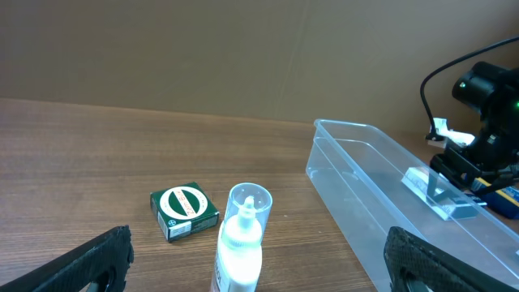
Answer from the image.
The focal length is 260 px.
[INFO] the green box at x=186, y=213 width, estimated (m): 0.06
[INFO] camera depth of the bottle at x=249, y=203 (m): 0.18
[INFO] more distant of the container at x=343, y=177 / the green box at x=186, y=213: container
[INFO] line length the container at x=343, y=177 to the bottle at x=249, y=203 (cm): 23
